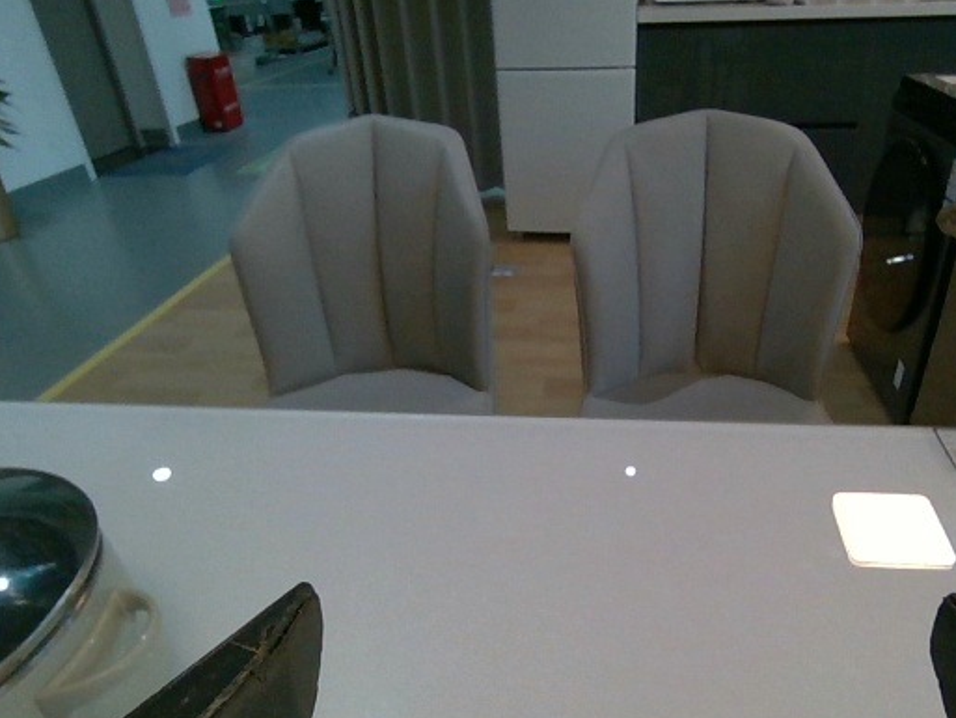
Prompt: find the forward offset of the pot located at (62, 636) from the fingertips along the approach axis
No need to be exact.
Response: Looks like 20 centimetres.

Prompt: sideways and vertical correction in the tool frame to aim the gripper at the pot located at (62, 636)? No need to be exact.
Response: Move 26 centimetres to the left and 20 centimetres down.

